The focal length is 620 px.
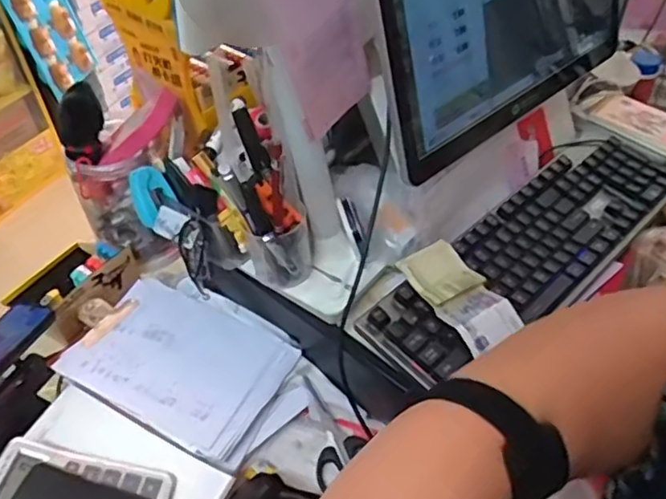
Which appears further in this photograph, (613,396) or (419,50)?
(419,50)

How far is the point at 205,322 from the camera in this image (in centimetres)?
73.8

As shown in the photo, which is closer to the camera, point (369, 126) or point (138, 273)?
point (369, 126)

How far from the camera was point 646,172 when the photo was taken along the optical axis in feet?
2.446

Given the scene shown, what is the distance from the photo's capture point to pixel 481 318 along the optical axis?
1.896ft

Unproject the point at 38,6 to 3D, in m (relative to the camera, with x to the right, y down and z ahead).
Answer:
(-0.964, -0.800, 2.019)

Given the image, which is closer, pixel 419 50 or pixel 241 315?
pixel 419 50

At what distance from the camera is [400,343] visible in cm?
57.6

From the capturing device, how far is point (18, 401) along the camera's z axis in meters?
0.688

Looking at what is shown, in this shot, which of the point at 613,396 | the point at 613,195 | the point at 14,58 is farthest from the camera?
the point at 14,58

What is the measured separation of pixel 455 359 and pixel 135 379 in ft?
1.125

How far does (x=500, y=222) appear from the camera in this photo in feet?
2.222

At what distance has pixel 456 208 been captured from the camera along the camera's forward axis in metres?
0.664

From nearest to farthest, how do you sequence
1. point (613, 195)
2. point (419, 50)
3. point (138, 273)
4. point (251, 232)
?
point (419, 50) < point (251, 232) < point (613, 195) < point (138, 273)

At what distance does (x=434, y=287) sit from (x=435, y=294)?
0.47 inches

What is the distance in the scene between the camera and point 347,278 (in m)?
0.650

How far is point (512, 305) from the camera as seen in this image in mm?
594

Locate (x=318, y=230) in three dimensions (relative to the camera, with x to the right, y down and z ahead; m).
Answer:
(-0.015, -0.020, 0.657)

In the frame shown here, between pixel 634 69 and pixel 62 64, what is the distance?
1.885m

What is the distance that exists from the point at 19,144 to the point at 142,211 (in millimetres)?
1844

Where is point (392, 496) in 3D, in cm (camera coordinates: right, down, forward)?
(2.6, 10.7, 27.1)

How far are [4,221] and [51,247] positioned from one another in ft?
0.646

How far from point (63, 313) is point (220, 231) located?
0.758 ft
